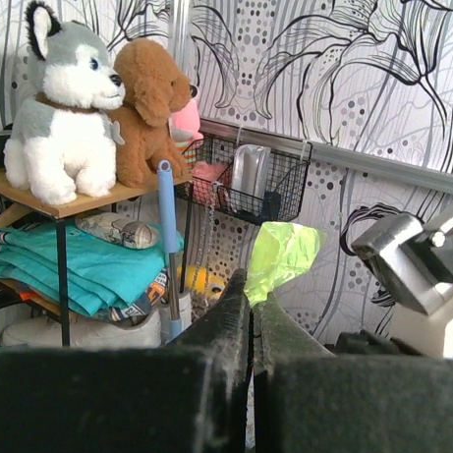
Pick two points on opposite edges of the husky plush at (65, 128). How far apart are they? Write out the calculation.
Actual size ≈ 23.4 cm
Opposite edges: (54, 203), (81, 25)
Size in the image = √((81 − 54)² + (203 − 25)²) = 180 px
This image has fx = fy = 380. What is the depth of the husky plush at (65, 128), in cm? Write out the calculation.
Distance from the camera = focal length × actual size / size in the image = 380 × 23.4 / 180 = 49.4 cm
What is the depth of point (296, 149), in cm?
80.7
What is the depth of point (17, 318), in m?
0.74
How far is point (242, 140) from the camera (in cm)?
85.9
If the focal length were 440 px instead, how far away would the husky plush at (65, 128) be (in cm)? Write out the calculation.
Distance from the camera = focal length × actual size / size in the image = 440 × 23.4 / 180 = 57.2 cm
